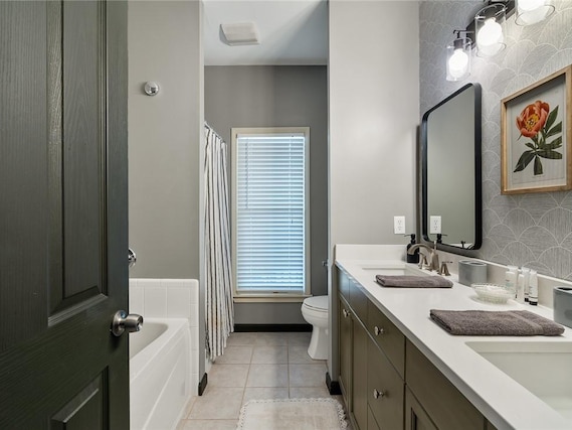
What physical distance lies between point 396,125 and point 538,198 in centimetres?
109

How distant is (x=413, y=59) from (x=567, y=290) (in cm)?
173

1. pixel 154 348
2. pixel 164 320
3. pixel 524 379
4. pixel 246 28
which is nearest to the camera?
pixel 524 379

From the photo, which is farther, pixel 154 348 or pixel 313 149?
pixel 313 149

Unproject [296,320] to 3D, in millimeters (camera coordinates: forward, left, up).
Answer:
(3094, -102, -1087)

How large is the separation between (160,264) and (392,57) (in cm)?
216

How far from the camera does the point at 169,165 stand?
6.89 ft

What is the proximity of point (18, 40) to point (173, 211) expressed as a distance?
1.65m

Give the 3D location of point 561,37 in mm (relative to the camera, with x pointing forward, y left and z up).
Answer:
(1071, -968, 623)

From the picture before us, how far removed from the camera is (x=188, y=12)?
6.83 ft

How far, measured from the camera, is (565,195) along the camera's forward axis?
105 centimetres

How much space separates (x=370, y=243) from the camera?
2.07m

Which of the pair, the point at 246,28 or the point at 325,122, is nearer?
the point at 246,28

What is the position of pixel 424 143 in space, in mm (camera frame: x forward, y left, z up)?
(2005, -919, 474)

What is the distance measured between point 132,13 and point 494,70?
2.28 meters

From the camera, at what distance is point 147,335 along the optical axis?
2.00 meters

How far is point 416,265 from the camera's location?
1.90 metres

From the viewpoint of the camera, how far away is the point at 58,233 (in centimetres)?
62

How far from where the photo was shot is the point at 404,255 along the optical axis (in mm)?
2074

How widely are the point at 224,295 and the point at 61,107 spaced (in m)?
2.10

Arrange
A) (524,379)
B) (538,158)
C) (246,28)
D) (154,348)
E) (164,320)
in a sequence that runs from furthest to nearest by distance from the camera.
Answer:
1. (246,28)
2. (164,320)
3. (154,348)
4. (538,158)
5. (524,379)

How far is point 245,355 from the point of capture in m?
2.58

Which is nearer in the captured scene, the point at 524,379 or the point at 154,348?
the point at 524,379
